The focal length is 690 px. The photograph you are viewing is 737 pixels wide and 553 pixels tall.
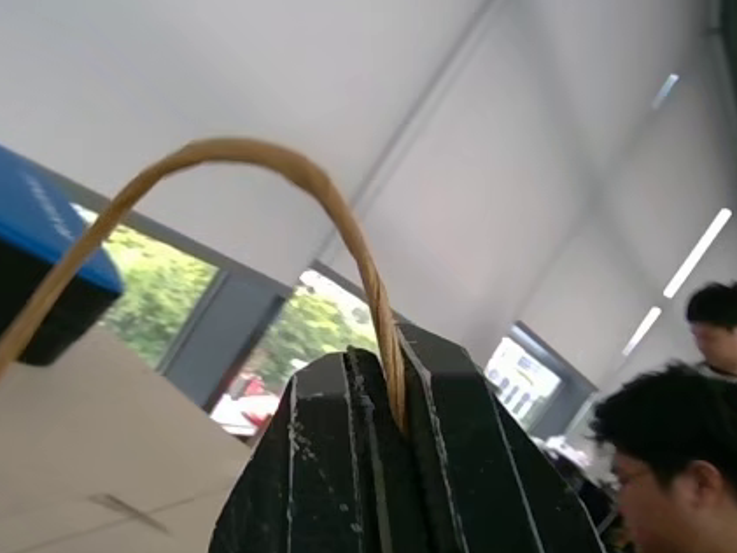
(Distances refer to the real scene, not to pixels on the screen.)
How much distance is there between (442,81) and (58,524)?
1.429 meters

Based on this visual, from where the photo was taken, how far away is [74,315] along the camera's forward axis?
542 millimetres

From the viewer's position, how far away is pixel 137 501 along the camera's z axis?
0.459 meters

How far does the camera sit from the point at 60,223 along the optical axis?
55.7 cm

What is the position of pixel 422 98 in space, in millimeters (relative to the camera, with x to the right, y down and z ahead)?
(121, -399, 1597)

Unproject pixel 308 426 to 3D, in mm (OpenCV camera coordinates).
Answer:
(-6, 15, 69)

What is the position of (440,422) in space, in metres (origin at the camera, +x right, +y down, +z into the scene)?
(0.007, 0.014, 0.068)

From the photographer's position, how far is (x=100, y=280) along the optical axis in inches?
21.42

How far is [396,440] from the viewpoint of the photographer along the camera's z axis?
6.9 cm

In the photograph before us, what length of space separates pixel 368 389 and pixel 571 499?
2.5 cm

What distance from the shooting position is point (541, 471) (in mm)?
65

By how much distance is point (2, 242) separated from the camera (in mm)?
453

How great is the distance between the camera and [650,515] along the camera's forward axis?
2.868 feet

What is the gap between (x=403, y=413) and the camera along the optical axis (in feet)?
0.238
